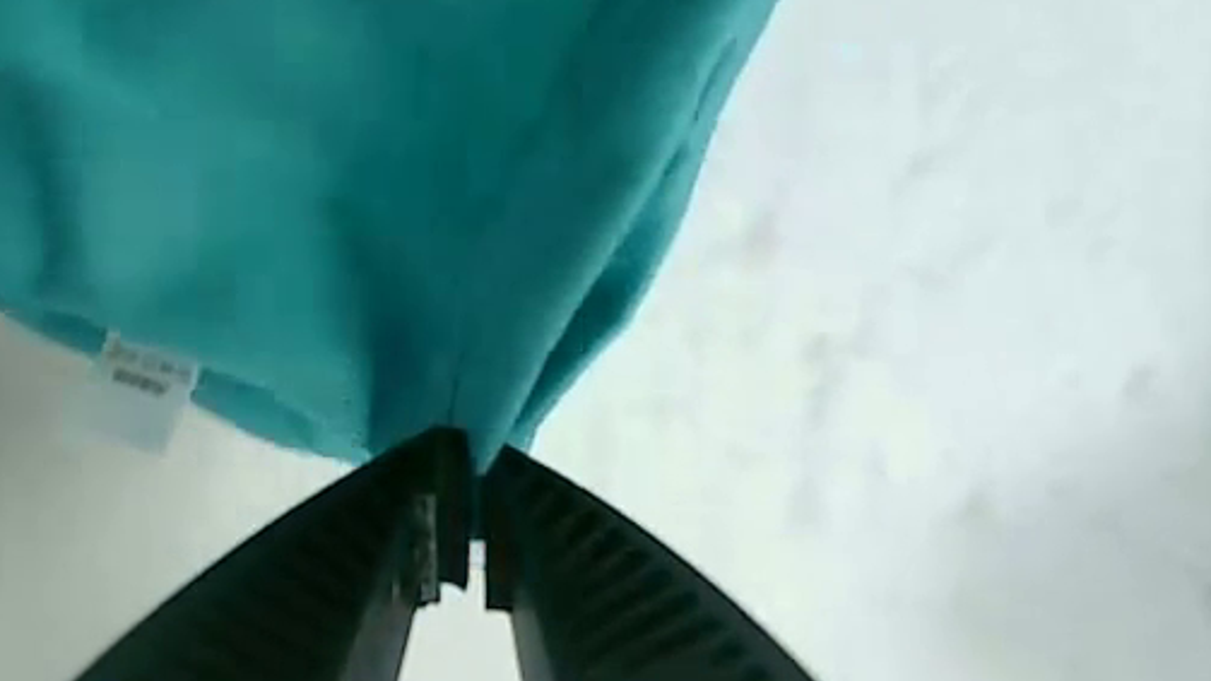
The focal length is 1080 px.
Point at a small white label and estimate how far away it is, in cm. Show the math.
Position in the image: (138, 386)
Endpoints: (90, 375), (181, 412)
Span in pixels = sqrt((181 - 90)^2 + (412 - 375)^2) = 98 px
Real span: about 1.6 cm
Distance from the camera = focal length * real span / span in pixels = 1080 * 1.6 / 98 = 17.6 cm
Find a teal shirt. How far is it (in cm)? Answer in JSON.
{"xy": [326, 133], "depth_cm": 16.2}
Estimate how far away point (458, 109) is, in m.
0.161
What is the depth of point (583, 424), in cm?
18.9
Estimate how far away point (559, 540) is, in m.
0.113
